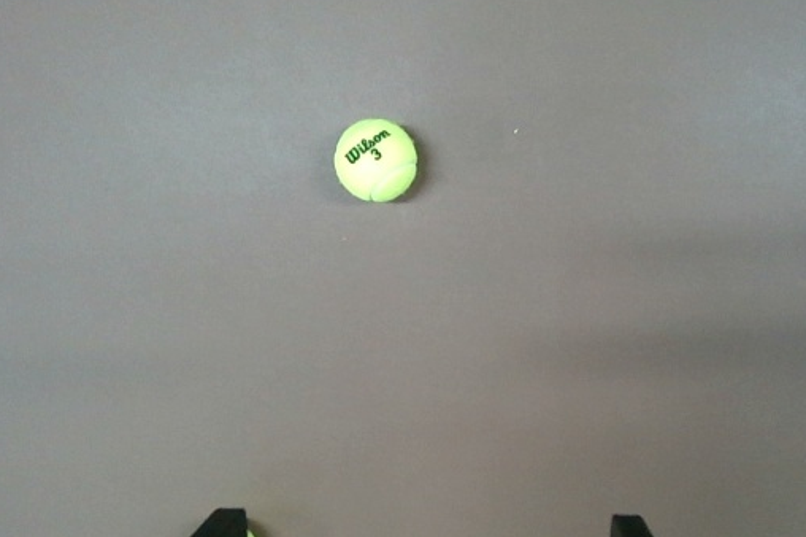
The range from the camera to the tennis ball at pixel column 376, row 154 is 49.3 centimetres.
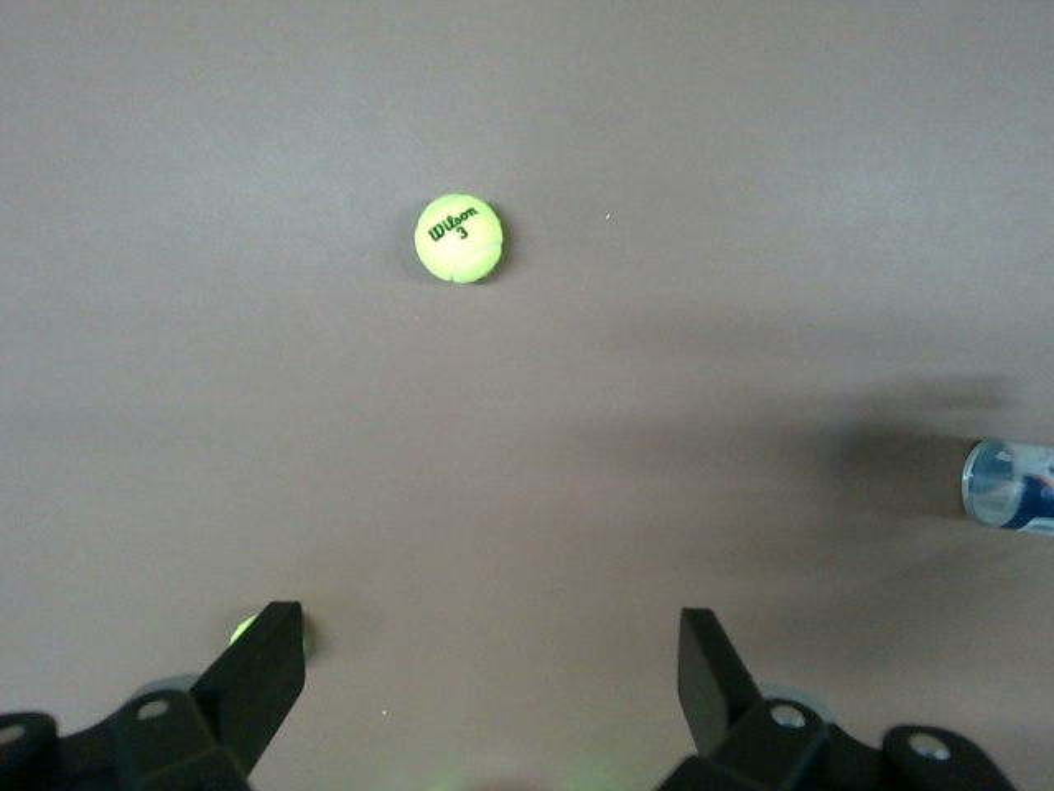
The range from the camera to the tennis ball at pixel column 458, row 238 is 48.0 centimetres.
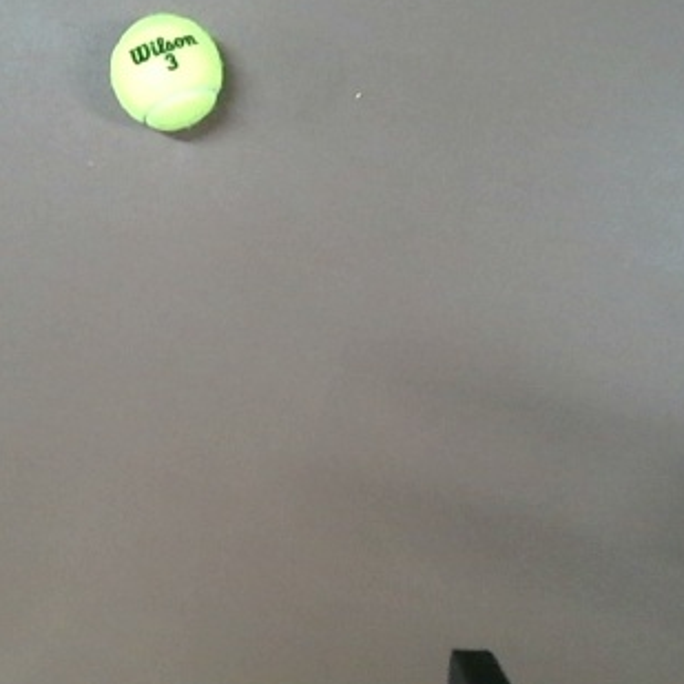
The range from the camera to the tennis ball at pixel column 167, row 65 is 50.5 centimetres.
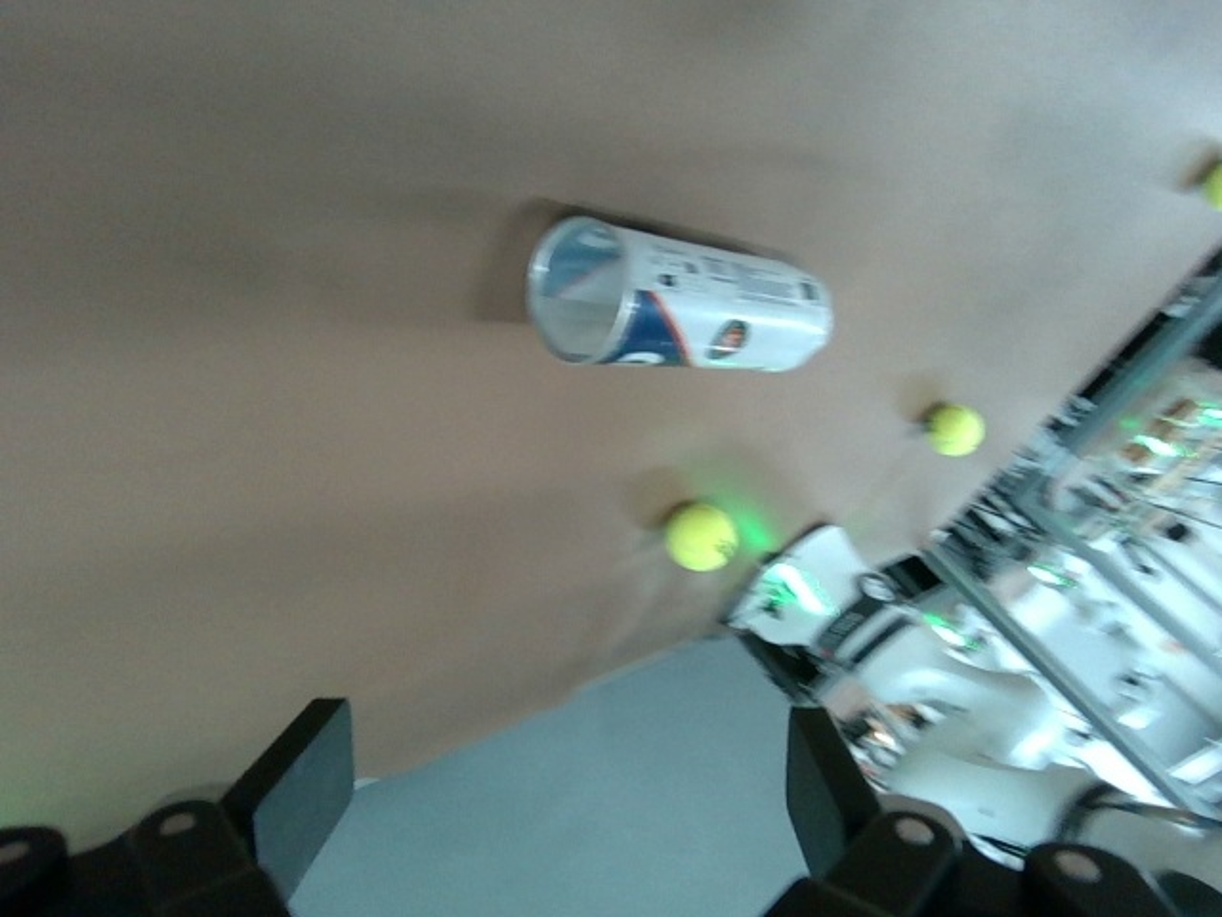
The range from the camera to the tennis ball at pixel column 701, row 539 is 72.0 centimetres.
